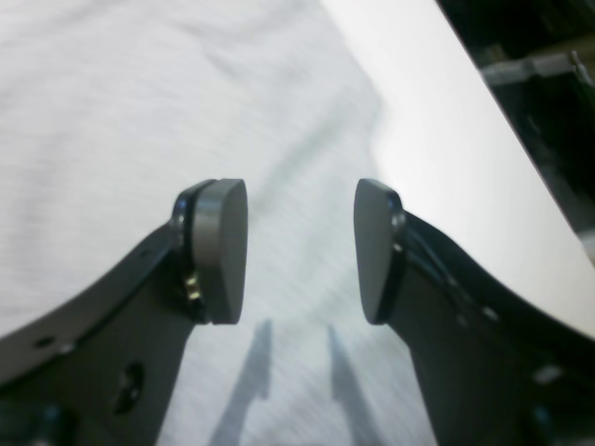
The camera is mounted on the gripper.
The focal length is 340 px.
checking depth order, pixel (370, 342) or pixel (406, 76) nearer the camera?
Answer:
Pixel (370, 342) sits closer.
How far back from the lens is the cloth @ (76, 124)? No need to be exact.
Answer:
Depth: 28 centimetres.
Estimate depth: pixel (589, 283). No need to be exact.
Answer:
Close to 29 centimetres.
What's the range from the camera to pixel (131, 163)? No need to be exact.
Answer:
It's about 28 centimetres away.
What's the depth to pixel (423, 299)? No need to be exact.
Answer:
Roughly 7 centimetres.
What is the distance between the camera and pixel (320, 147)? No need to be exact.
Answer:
It's roughly 30 centimetres from the lens.
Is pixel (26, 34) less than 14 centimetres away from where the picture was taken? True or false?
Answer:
false
